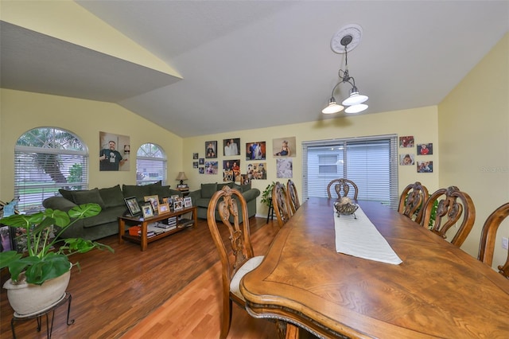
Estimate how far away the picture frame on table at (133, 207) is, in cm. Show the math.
Opposite edges: (129, 197), (137, 215)
Actual span ≈ 34.3 cm
Apparent span = √((137 − 129)² + (215 − 197)²) = 20 px
Focal length ≈ 180 px
Depth = focal length × actual span / apparent span = 180 × 34.3 / 20 = 308.7 cm
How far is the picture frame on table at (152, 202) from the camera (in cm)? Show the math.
Opposite edges: (154, 195), (154, 211)
Actual span ≈ 27.8 cm
Apparent span = 211 − 195 = 16 px
Depth = focal length × actual span / apparent span = 180 × 27.8 / 16 = 312.8 cm
